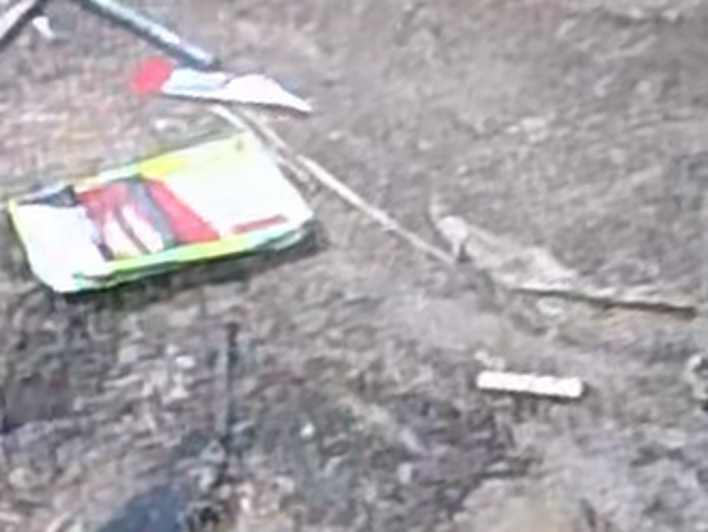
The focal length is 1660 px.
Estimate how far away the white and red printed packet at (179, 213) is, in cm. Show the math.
Opposite edges: (25, 261), (295, 185)
Actual span ≈ 11.1 cm
Apparent span = √((295 - 25)² + (261 - 185)²) = 280 px
Distance = focal length × actual span / apparent span = 1660 × 11.1 / 280 = 65.8 cm
